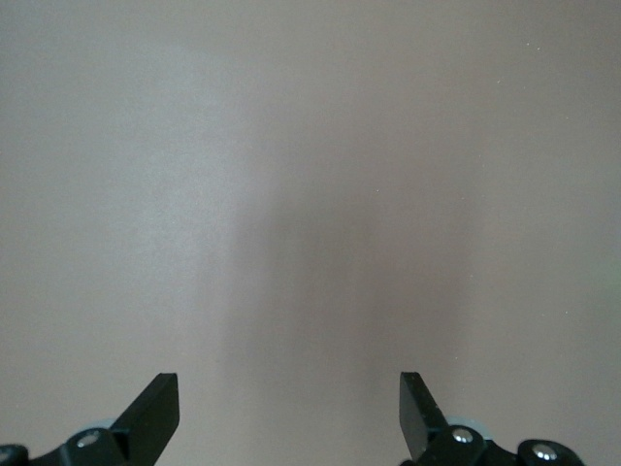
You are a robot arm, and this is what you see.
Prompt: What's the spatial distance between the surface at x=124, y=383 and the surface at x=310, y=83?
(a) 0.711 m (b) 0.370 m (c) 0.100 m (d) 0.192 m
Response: b

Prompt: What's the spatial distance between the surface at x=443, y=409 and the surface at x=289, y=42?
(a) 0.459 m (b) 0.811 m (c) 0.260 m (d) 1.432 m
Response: a

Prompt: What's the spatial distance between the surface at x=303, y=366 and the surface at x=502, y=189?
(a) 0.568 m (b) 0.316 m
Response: b

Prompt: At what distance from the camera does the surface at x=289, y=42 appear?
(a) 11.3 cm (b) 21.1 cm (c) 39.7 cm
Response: c

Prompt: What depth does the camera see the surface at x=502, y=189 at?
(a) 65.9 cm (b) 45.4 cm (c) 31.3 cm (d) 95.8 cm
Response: b

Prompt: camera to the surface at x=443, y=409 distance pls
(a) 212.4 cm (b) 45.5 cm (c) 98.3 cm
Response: b

